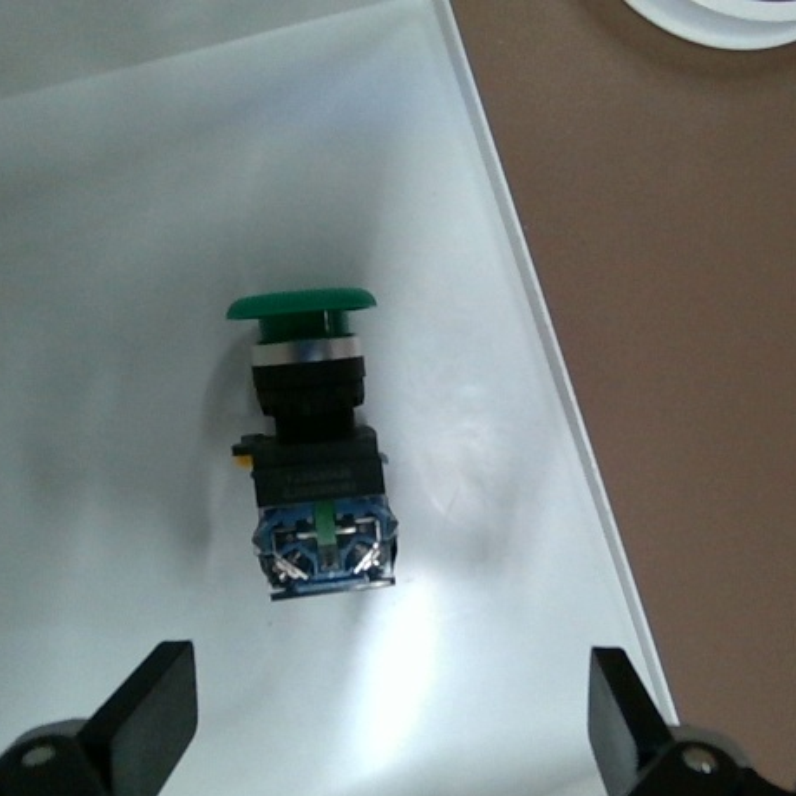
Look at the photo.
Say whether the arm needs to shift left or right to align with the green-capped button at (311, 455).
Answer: Confirmed: left.
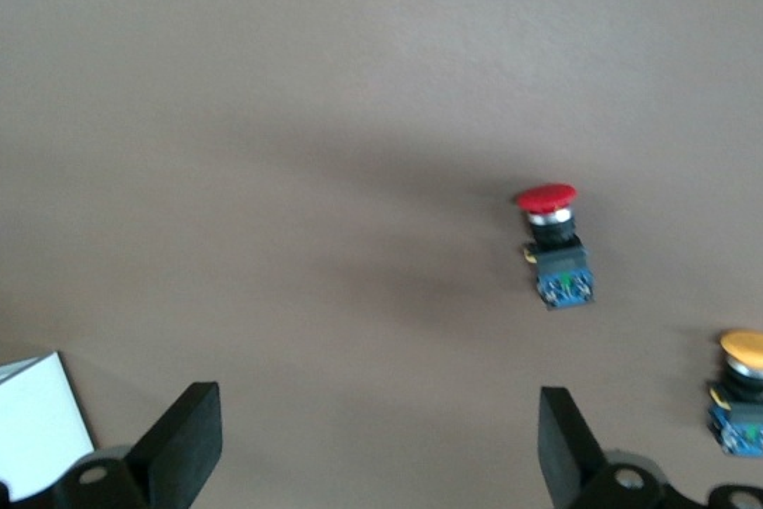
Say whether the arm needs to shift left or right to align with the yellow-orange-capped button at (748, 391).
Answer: Confirmed: right.
